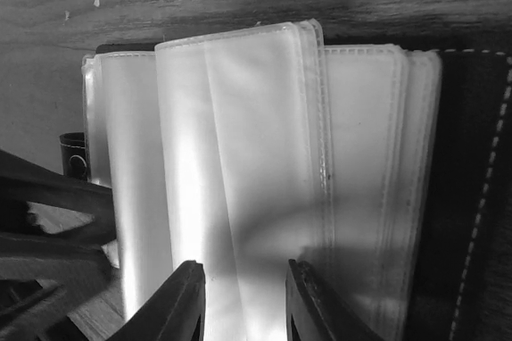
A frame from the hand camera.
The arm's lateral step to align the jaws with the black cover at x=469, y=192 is 4.4 centimeters right.
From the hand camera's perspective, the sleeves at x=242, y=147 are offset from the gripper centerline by 3.5 centimeters up.
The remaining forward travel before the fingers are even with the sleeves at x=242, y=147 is 1.2 centimeters.
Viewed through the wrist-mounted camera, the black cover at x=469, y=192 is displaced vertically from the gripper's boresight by 3.6 centimeters up.
